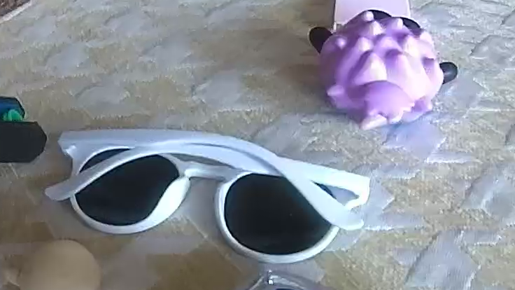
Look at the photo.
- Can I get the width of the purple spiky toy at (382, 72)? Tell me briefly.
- The purple spiky toy at (382, 72): about 4.8 cm.
